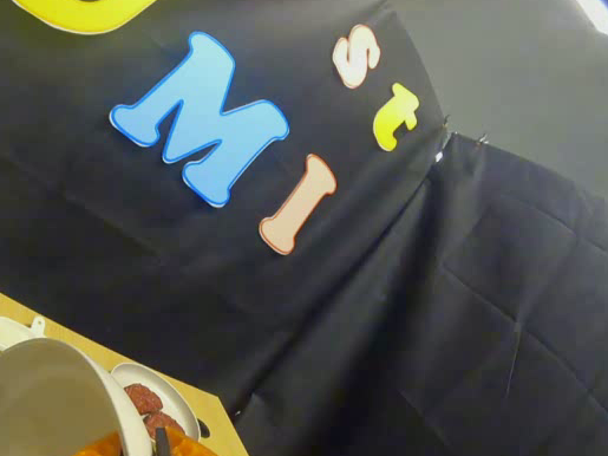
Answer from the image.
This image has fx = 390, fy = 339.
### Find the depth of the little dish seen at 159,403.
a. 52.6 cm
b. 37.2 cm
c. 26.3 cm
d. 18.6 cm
a.

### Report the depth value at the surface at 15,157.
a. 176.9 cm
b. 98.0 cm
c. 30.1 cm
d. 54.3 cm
d.

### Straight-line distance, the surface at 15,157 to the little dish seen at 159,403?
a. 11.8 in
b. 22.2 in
b.

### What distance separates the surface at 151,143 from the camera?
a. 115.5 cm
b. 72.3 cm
b.

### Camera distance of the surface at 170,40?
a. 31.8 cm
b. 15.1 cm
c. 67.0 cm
c.

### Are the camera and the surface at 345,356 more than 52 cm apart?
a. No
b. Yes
b.

